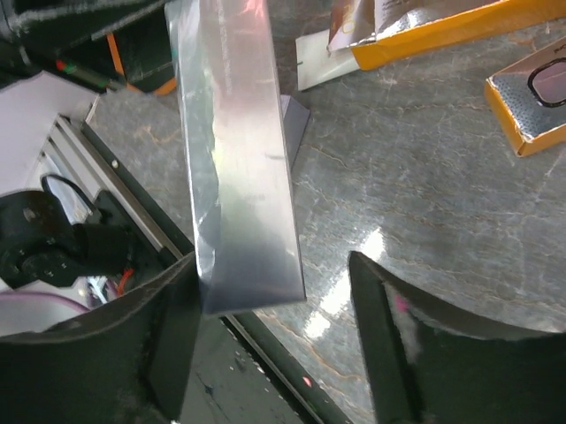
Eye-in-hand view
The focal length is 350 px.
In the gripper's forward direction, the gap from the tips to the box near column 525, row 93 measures 9.8 centimetres.
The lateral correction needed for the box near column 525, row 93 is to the right.
